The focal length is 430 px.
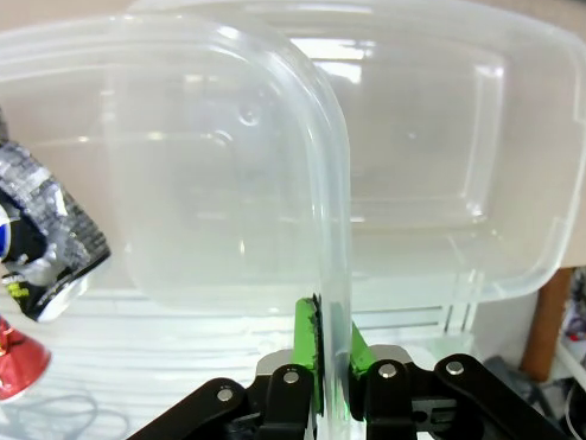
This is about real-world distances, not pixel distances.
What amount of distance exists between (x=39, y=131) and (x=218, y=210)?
0.173m

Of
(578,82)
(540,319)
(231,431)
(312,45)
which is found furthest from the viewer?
(540,319)

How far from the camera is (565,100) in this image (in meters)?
0.281

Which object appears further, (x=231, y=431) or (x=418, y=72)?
(x=418, y=72)

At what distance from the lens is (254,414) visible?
0.335ft

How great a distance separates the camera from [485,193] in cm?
38.3

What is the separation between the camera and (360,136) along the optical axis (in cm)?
35.7

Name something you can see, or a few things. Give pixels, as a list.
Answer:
- crushed can (31, 243)

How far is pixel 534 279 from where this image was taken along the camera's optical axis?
317 mm

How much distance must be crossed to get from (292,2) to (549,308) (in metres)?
1.704

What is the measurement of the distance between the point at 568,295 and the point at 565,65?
63.95 inches

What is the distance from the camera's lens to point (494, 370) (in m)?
1.601

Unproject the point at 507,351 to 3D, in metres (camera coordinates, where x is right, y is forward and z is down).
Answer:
(0.924, 1.649, 0.573)

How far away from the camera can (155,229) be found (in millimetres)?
351

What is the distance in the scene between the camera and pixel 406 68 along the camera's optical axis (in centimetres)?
33.7

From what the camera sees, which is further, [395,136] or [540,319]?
[540,319]

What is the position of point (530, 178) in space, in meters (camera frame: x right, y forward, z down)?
(0.206, 0.334, -0.037)
